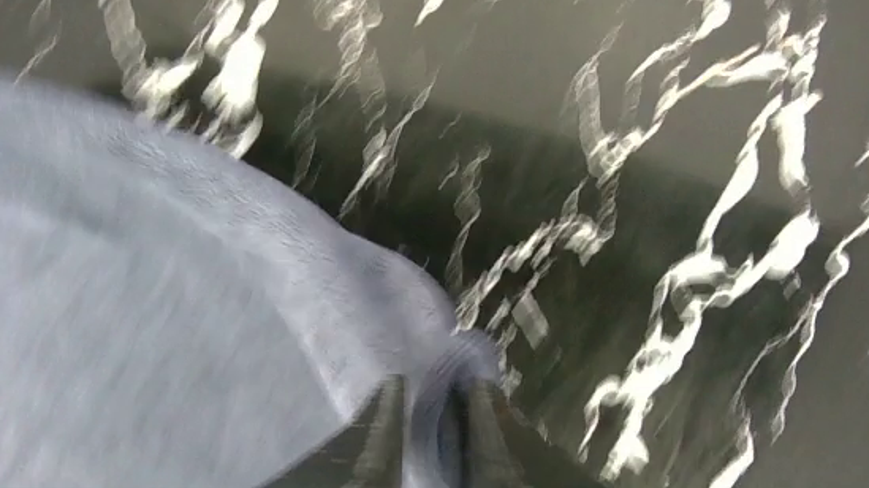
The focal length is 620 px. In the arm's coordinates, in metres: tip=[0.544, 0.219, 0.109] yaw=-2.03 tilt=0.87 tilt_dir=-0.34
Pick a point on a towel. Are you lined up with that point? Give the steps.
Towel: pixel (121, 336)
Spot straight below the gripper: (439, 388)
Offset right in the image ≈ -0.147 m
Offset up in the image ≈ 0.008 m
Image right, in the arm's axes = (cos(yaw), sin(yaw)) = (cos(-2.03), sin(-2.03)) = (-0.443, -0.896)
Image up, in the arm's axes = (-sin(yaw), cos(yaw)) = (0.896, -0.443)
Move = offset right × image right + offset up × image up = -0.147 × (-0.443, -0.896) + 0.008 × (0.896, -0.443) = (0.072, 0.128) m
Target = tip + move = (0.544, 0.219) + (0.072, 0.128) = (0.616, 0.347) m
Distance to move = √(0.072² + 0.128²) = 0.147 m
Lined up (within 0.02 m)? 0.147 ≥ 0.02, so no
